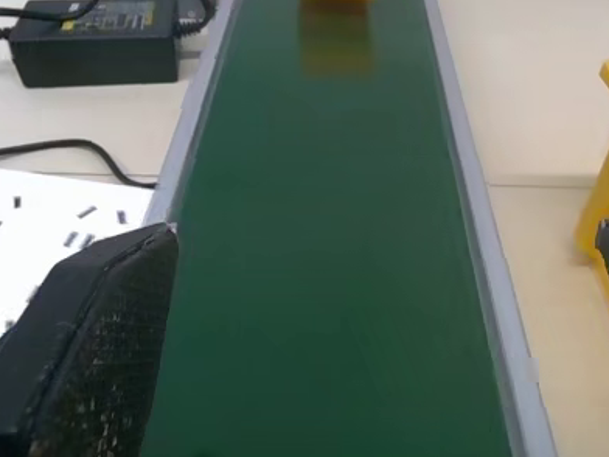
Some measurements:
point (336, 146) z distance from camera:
20.0 cm
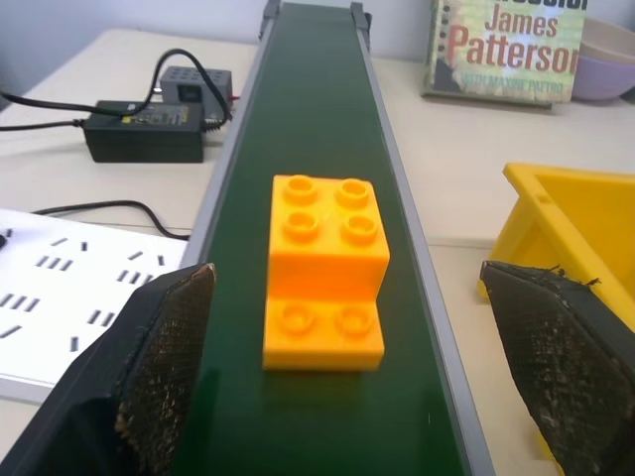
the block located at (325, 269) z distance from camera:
10.5 cm
